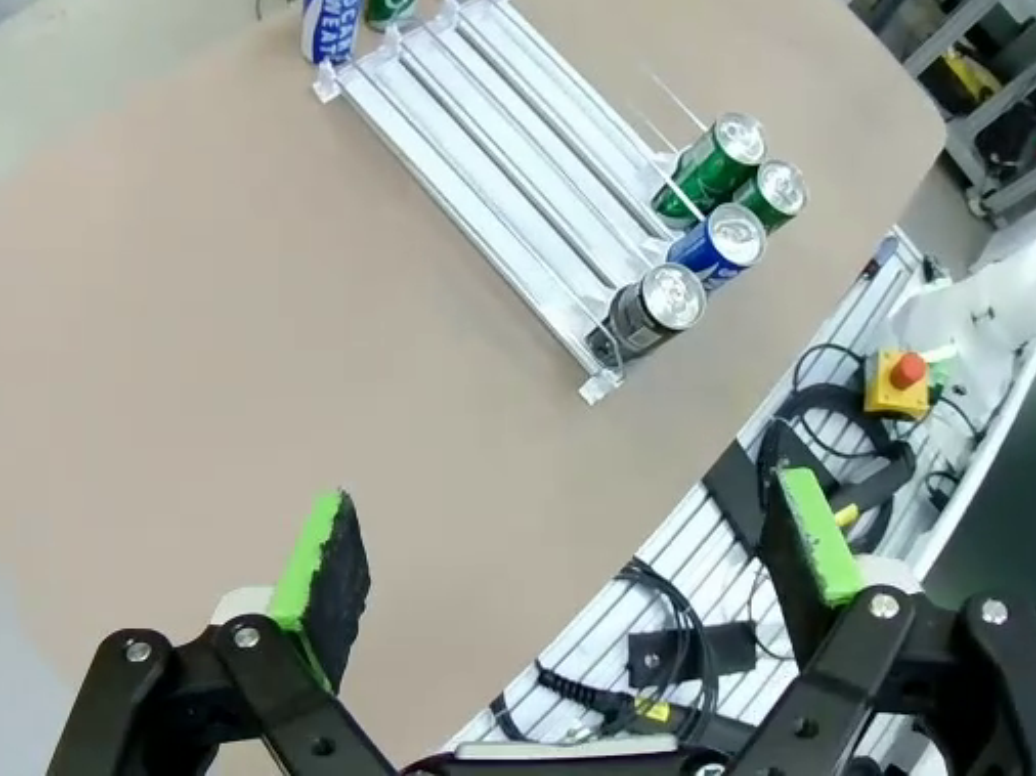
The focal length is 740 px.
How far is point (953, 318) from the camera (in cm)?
83.5
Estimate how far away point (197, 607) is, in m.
0.486
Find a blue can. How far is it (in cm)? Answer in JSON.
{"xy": [727, 242], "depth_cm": 54.2}
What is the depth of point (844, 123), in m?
0.839
